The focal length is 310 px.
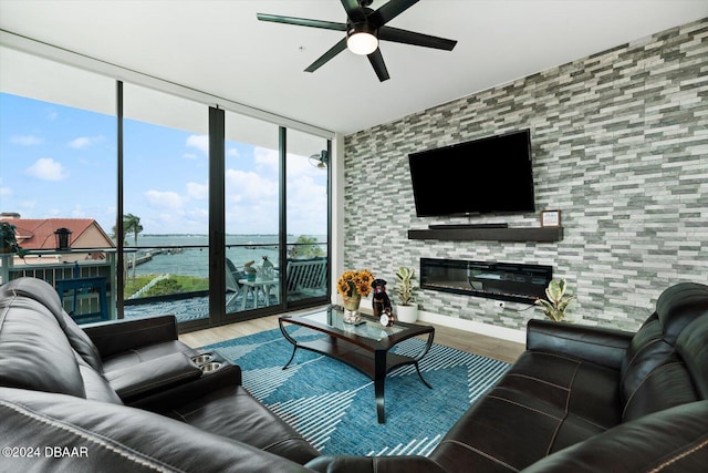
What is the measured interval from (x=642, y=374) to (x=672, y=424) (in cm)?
107

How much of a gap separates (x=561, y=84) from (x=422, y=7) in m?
1.77

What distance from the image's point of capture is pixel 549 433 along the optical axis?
1.14 metres

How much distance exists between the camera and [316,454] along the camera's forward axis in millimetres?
1047

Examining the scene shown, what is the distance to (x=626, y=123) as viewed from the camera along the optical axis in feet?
9.10

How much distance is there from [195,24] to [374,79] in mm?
1731

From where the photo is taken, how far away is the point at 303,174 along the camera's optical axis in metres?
4.94

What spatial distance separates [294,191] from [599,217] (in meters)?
3.71

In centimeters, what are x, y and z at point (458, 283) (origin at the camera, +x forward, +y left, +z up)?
(389, -130, -58)

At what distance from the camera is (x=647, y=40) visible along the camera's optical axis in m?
2.68

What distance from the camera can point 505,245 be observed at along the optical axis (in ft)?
11.5

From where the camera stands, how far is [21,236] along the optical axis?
3.06m

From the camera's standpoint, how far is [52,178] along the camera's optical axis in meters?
3.18

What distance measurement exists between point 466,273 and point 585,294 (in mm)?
1196

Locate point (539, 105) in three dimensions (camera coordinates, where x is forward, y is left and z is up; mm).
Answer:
(3270, -1938, 1365)

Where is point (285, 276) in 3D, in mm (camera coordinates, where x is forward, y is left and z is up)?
(4660, 1014, -594)

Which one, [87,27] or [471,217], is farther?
[471,217]

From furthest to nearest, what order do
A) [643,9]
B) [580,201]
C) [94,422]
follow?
1. [580,201]
2. [643,9]
3. [94,422]

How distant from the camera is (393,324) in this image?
2529mm

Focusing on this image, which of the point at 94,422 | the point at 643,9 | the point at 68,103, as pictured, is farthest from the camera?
the point at 68,103

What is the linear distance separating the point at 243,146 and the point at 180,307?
2369 millimetres

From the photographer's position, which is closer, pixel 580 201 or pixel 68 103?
pixel 580 201

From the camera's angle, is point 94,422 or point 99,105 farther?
point 99,105
